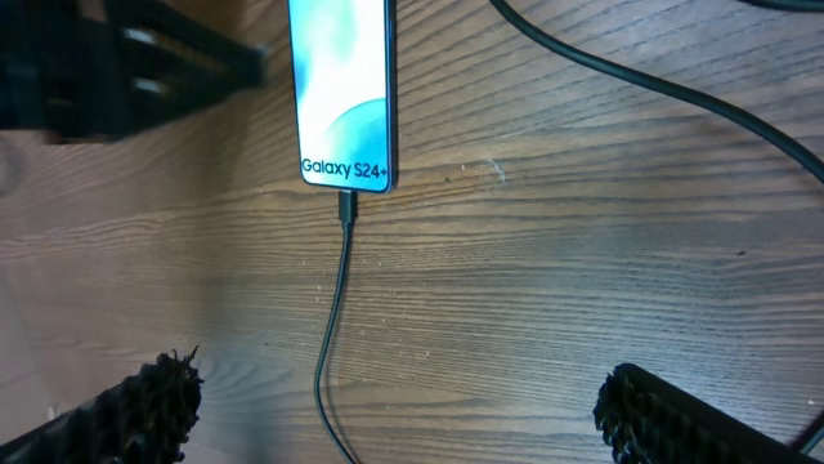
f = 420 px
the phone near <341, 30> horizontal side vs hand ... left
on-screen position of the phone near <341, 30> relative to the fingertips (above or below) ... above
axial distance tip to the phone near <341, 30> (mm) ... 201
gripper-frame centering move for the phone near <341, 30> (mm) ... left by 41 / up by 76
